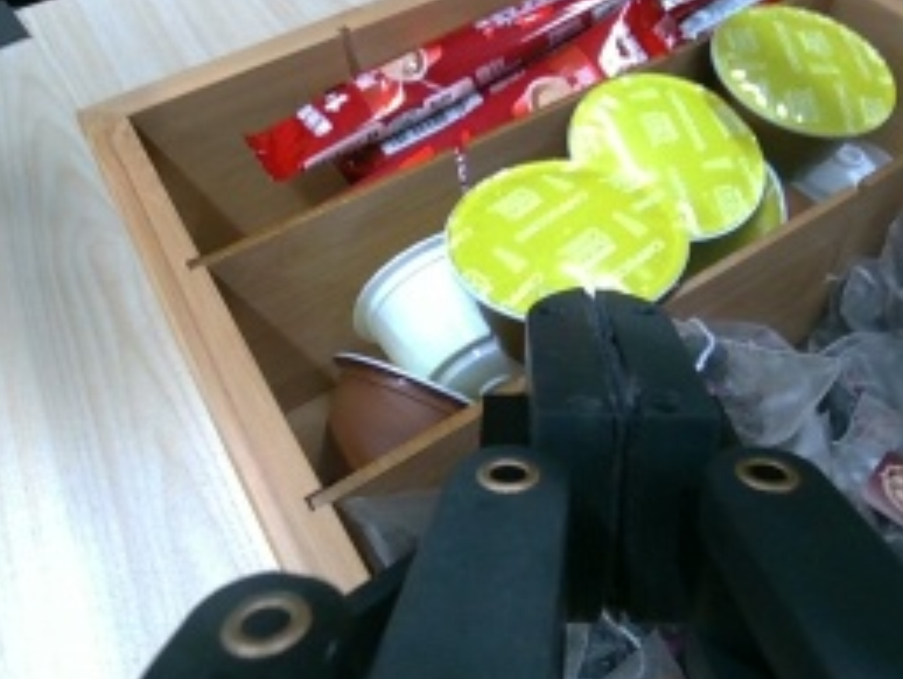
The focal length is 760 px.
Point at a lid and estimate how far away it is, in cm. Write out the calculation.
Pixel: (554, 232)
Edge pixels: (448, 250), (677, 219)
Apparent span = sqrt((677 - 448)^2 + (250 - 219)^2) = 231 px
Actual span: about 5.1 cm
Distance = focal length * actual span / apparent span = 760 * 5.1 / 231 = 16.8 cm
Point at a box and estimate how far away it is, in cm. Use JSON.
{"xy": [264, 250], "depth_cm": 17.9}
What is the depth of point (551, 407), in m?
0.078
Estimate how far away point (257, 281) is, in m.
0.183
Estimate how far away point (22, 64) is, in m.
0.365
